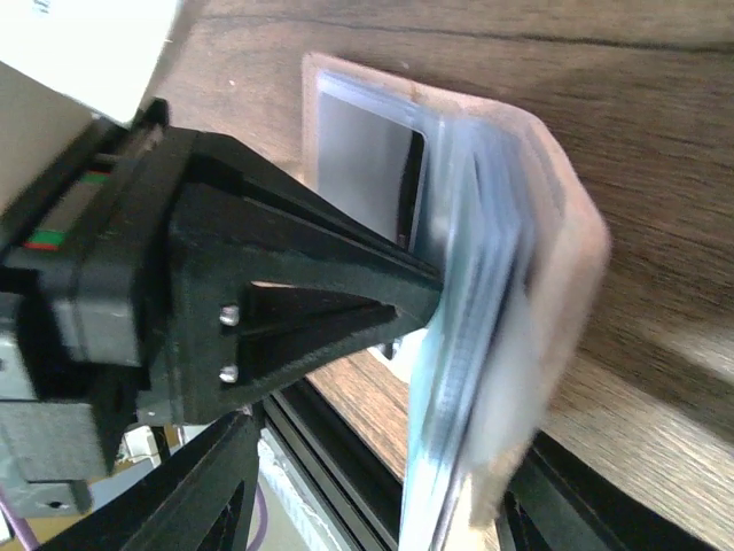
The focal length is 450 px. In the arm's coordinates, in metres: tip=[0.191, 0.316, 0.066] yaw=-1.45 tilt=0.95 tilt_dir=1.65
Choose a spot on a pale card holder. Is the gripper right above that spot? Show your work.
Pale card holder: at (358, 161)
Where the gripper would land: (527, 357)
Gap right in the picture ≈ -0.070 m
Gap up in the picture ≈ 0.045 m
Picture right, in the arm's axes = (cos(yaw), sin(yaw)) = (cos(-1.45), sin(-1.45)) = (0.121, -0.993)
Picture up, in the arm's axes = (-sin(yaw), cos(yaw)) = (0.993, 0.121)
Move = gap right · picture right + gap up · picture up = -0.070 · (0.121, -0.993) + 0.045 · (0.993, 0.121) = (0.036, 0.075) m
Target = tip + move = (0.191, 0.316) + (0.036, 0.075) = (0.227, 0.391) m
Distance to move = √(0.036² + 0.075²) = 0.083 m
Lined up (within 0.02 m)? 0.083 ≥ 0.02, so no
